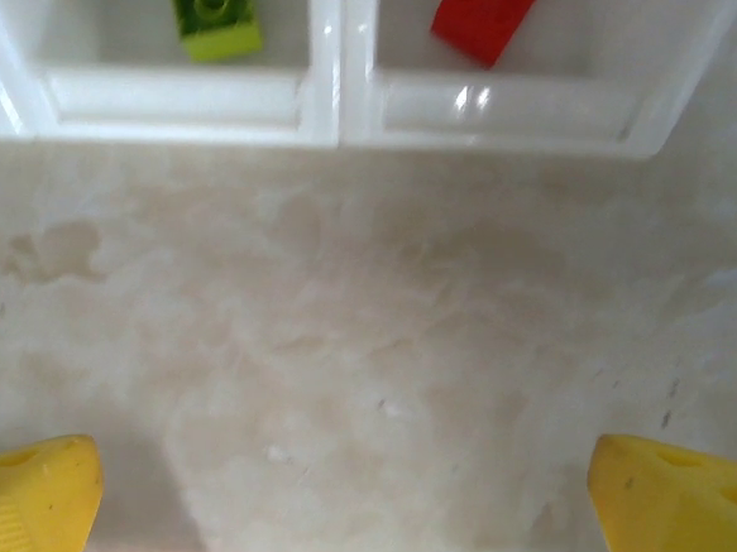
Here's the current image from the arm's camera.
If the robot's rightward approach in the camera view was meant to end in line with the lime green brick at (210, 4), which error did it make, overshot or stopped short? overshot
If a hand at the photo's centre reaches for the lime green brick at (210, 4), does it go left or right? left
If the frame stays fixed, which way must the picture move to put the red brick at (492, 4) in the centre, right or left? left
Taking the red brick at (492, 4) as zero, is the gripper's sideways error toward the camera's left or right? left
